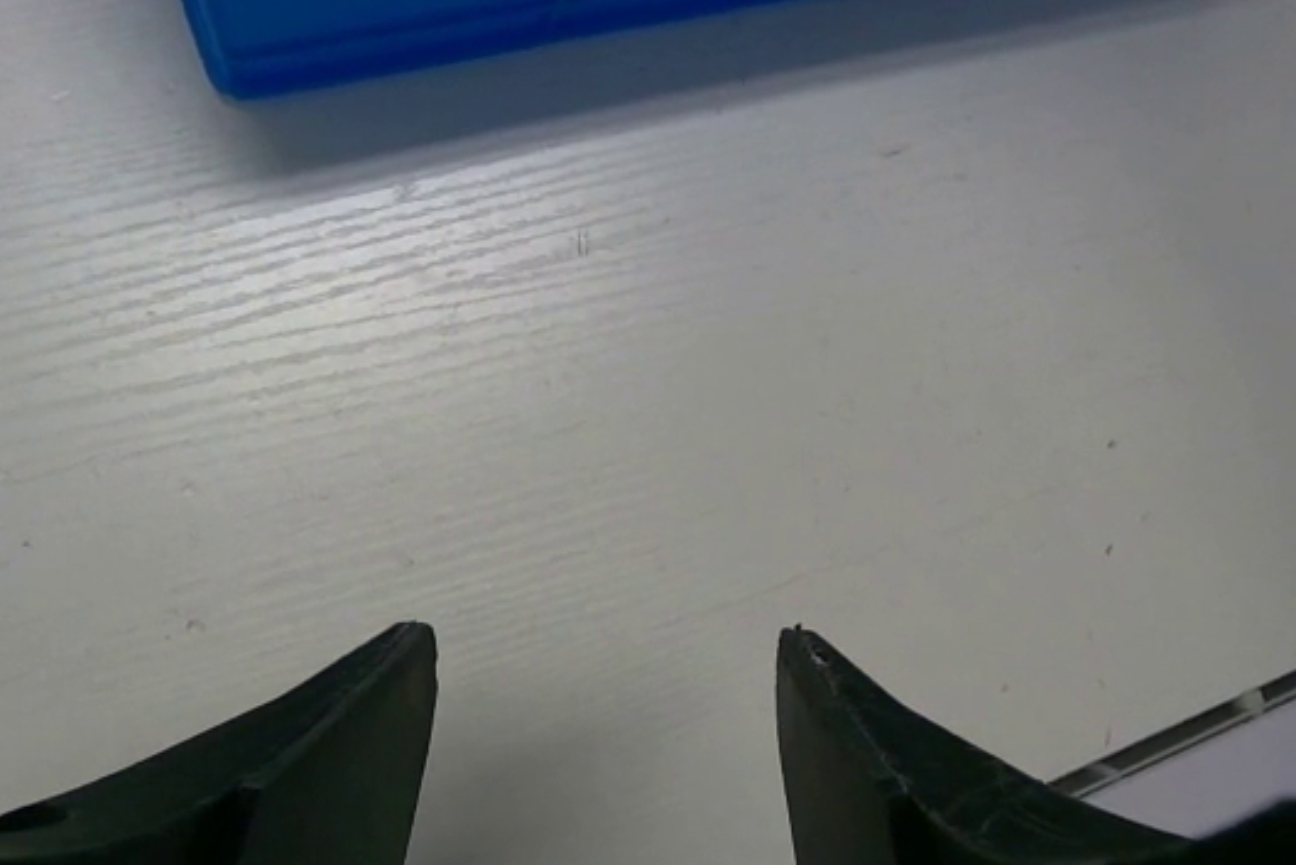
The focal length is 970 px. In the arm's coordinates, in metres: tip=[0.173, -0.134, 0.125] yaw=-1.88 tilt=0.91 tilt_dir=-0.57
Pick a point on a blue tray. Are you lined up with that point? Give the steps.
Blue tray: pixel (606, 3)
Where the gripper would land if lowered straight down: (480, 594)
Gap right in the image ~ 0.028 m
Gap up in the image ~ 0.153 m
Image right, in the arm's axes = (cos(yaw), sin(yaw)) = (cos(-1.88), sin(-1.88)) = (-0.304, -0.953)
Image up, in the arm's axes = (-sin(yaw), cos(yaw)) = (0.953, -0.304)
Move = gap right * image right + gap up * image up = 0.028 * (-0.304, -0.953) + 0.153 * (0.953, -0.304) = (0.137, -0.073) m
New position = tip + move = (0.173, -0.134) + (0.137, -0.073) = (0.310, -0.207) m
Length of the move = sqrt(0.137**2 + (-0.073)**2) = 0.155 m
Lined up (within 0.02 m)? 0.155 >= 0.02, so no
